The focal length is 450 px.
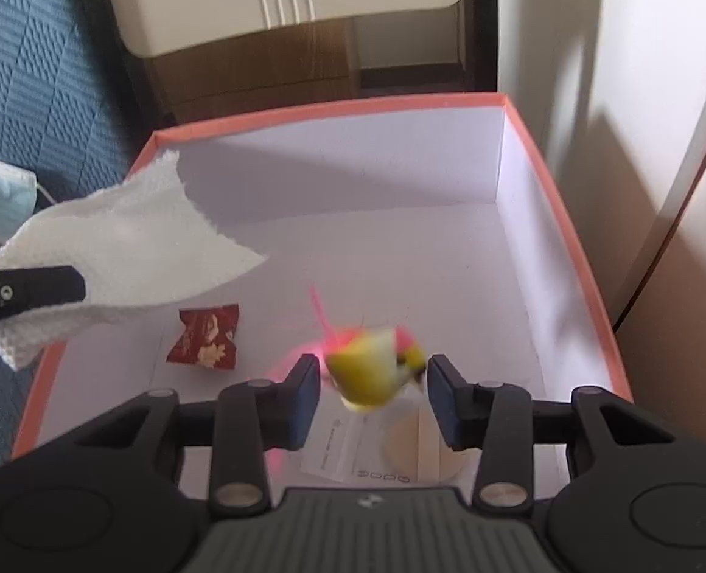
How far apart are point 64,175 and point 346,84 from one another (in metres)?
0.61

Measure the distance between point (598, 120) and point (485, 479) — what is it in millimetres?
447

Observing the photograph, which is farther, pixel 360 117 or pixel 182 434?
pixel 360 117

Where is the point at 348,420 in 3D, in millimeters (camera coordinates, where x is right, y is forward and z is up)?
(-4, 302, -92)

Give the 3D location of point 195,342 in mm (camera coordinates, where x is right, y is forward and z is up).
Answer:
(-117, 318, -42)

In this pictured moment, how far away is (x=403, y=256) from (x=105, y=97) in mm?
297

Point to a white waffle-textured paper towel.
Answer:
[134,240]

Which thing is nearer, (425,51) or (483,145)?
(483,145)

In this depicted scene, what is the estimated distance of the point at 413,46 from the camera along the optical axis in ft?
3.83

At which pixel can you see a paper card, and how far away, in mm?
(341,450), 289 mm

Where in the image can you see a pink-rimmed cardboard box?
[573, 248]

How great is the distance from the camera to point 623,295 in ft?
1.23

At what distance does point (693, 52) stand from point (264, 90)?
755mm

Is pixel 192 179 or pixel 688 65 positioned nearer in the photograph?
pixel 688 65

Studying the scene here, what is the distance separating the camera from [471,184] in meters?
0.38

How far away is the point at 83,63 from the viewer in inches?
11.70

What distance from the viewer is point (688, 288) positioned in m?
0.27

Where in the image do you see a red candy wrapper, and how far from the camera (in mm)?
[204, 337], 323 mm

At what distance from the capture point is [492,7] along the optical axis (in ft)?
0.92

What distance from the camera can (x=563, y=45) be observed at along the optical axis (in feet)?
1.42

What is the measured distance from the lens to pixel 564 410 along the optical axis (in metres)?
0.08
